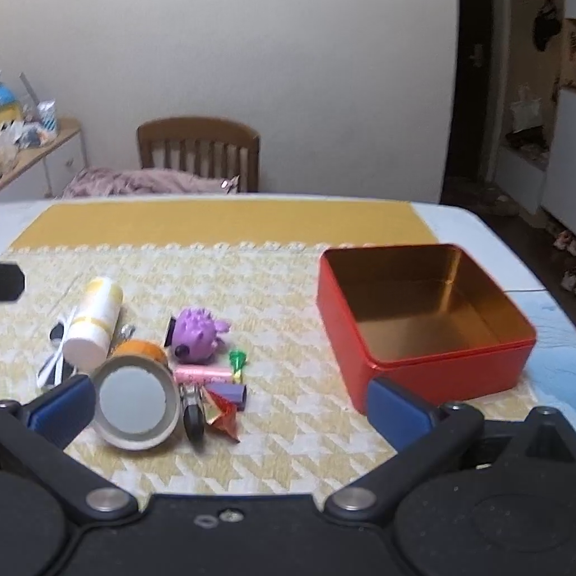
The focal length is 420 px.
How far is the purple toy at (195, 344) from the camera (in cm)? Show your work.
Real size ~ 5.5 cm
Endpoints: (189, 364), (206, 309)
Size in the image = sqrt((206 - 189)**2 + (364 - 309)**2) = 58 px
Distance = focal length * real size / size in the image = 420 * 5.5 / 58 = 39.8 cm
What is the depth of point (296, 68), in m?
1.201
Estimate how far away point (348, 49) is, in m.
1.153
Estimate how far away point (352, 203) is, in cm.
70.8
